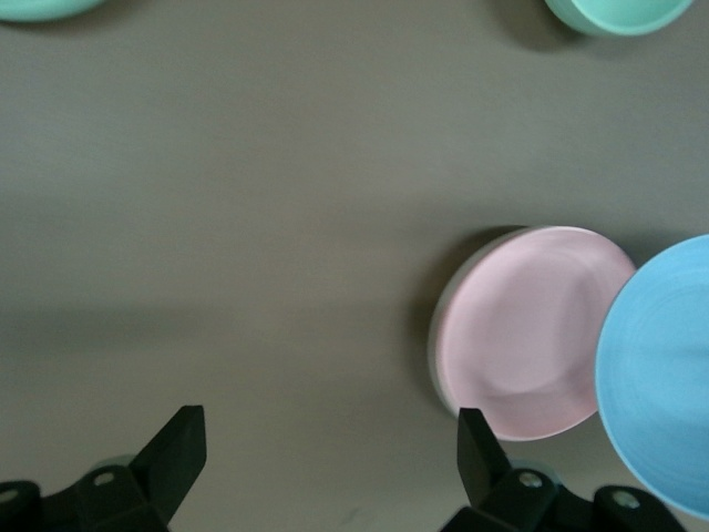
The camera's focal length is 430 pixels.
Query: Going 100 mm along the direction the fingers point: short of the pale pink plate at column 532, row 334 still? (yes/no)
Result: Yes
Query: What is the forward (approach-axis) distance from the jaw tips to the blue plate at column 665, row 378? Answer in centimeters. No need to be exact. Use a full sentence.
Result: The approach-axis offset between the TCP and the blue plate at column 665, row 378 is 22 cm.
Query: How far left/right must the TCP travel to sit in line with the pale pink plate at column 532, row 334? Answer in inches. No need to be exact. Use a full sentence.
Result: The sideways correction needed to align the end effector with the pale pink plate at column 532, row 334 is 7 in right.
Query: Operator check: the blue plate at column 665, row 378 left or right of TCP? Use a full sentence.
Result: The lateral correction needed for the blue plate at column 665, row 378 is to the right.
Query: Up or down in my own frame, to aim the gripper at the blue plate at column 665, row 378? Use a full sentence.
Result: In the gripper's own frame, pointing straight at the blue plate at column 665, row 378 requires the gripper to move down.
